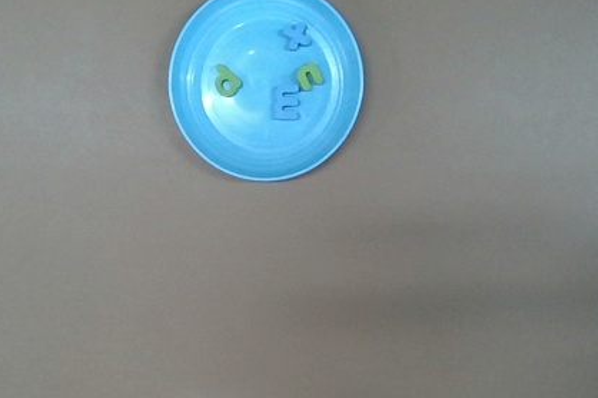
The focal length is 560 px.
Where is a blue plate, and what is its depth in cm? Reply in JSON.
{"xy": [266, 69], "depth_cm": 58.3}
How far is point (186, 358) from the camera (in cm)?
63.8
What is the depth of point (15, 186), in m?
0.611
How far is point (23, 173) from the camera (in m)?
0.608
